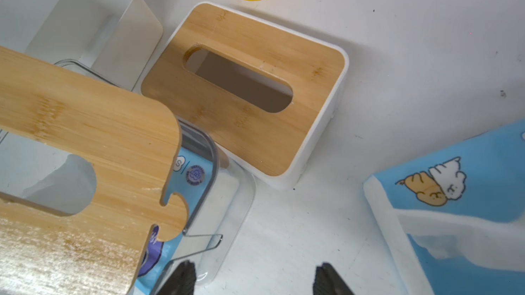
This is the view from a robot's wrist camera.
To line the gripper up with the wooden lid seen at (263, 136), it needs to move 1 centimeter right.
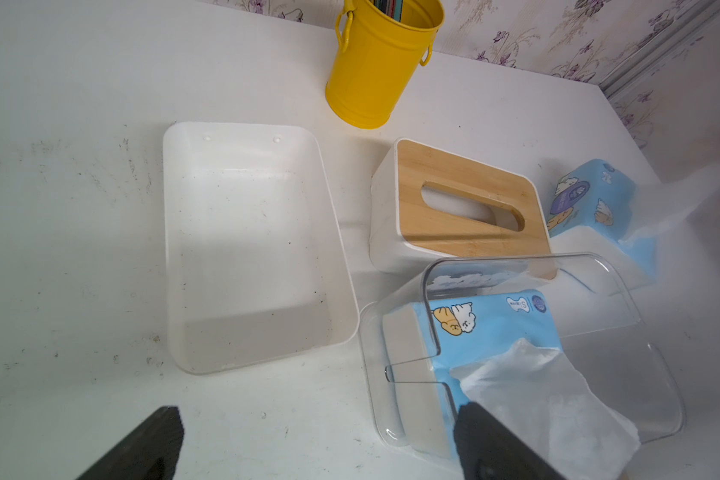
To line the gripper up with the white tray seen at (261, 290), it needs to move 5 centimeters left.
